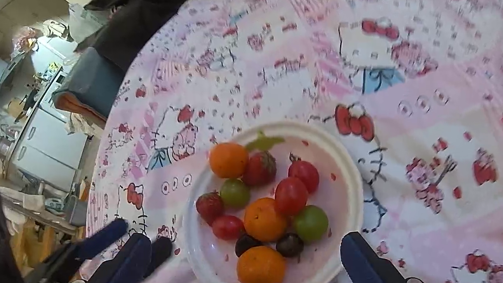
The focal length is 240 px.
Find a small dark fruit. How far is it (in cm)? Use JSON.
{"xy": [290, 245], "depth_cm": 20.6}
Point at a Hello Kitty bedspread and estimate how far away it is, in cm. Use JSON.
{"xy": [420, 44], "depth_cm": 19.5}
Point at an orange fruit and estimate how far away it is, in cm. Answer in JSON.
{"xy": [260, 269], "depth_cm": 19.3}
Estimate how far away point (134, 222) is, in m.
0.332
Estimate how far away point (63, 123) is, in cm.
205.8
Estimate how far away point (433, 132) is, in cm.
16.5
